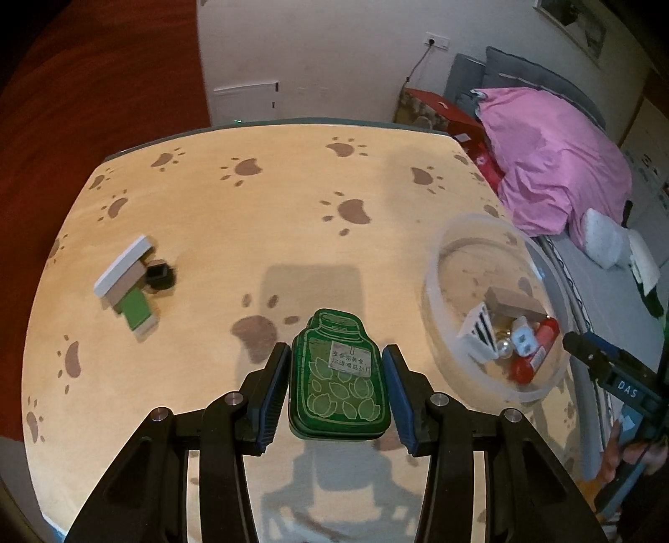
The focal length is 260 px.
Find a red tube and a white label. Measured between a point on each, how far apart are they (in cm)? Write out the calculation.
Red tube: pixel (523, 368), depth ~ 19.7 cm
White label: pixel (347, 359), depth ~ 10.8 cm
Offset in the image plane ~ 19.0 cm
Depth offset = 19.7 - 10.8 = 8.9 cm
Total distance = sqrt(offset in the image plane**2 + depth offset**2) = sqrt(19.0**2 + 8.9**2) = 21.0 cm
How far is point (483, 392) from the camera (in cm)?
20.9
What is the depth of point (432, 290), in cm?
22.0
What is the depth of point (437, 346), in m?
0.23
